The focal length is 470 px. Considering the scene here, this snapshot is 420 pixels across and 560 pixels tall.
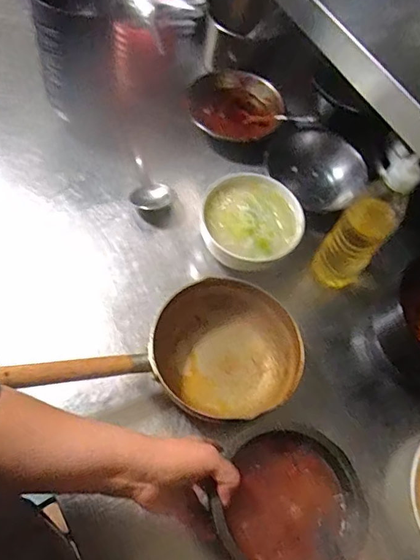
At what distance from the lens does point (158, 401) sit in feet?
1.924

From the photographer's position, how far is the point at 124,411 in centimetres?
57.7

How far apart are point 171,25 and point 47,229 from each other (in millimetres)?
375

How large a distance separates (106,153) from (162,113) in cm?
11.5

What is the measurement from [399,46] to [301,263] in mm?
309

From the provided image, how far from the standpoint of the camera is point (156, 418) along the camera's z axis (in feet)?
1.890

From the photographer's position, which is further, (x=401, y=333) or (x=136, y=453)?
(x=401, y=333)

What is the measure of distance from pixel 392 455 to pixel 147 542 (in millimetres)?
330

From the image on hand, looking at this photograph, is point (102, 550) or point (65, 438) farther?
point (102, 550)

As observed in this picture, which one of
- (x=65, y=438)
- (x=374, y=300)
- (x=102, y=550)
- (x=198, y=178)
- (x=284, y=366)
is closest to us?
(x=65, y=438)

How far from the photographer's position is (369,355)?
2.185 feet

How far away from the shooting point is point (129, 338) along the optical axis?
0.639m

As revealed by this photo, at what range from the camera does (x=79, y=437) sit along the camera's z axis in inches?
15.47

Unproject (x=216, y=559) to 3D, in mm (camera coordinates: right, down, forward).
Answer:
(7, 317, 525)

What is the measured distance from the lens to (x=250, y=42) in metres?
0.828

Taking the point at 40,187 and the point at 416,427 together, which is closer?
the point at 416,427

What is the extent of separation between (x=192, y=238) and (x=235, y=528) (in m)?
0.396

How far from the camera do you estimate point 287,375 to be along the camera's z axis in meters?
0.602

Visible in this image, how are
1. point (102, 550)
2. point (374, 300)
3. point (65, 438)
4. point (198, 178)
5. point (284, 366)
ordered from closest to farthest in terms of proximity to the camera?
point (65, 438) < point (102, 550) < point (284, 366) < point (374, 300) < point (198, 178)

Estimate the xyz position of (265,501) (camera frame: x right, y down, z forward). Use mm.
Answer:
(55, 224, 471)

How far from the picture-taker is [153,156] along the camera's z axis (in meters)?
0.761

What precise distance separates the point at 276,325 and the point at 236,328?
55 millimetres

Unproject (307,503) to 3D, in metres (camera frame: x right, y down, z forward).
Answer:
(0.098, 0.225, 0.470)
